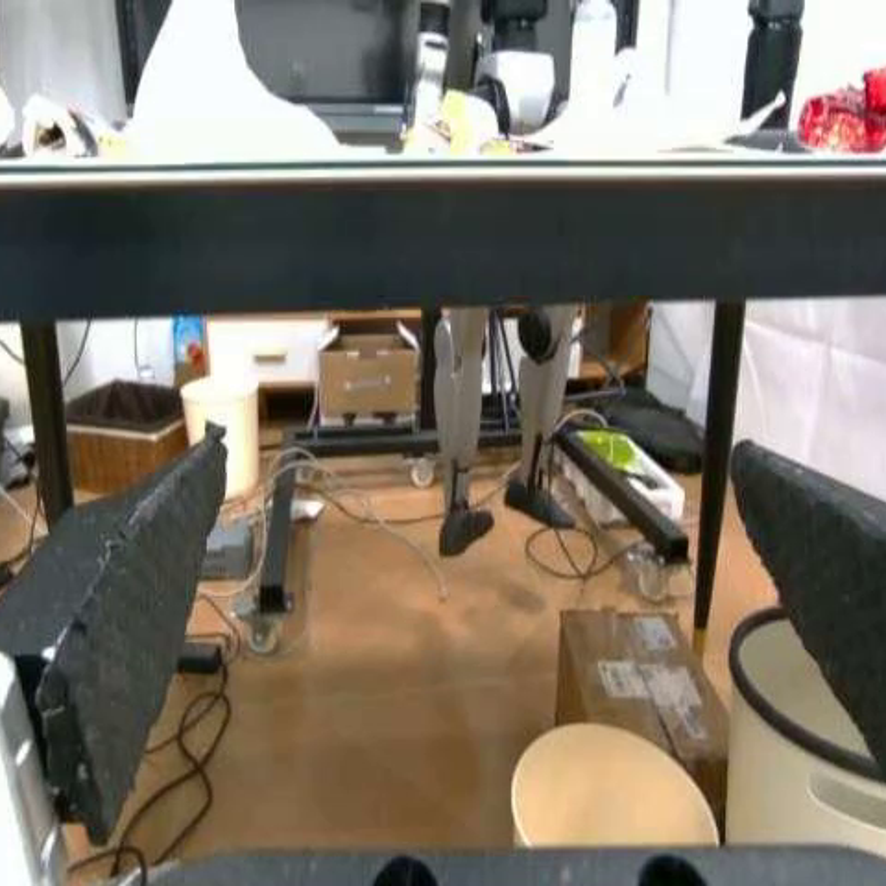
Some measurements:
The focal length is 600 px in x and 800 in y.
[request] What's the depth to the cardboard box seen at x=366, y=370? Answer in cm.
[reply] 216.4
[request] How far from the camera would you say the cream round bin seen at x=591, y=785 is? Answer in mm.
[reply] 782
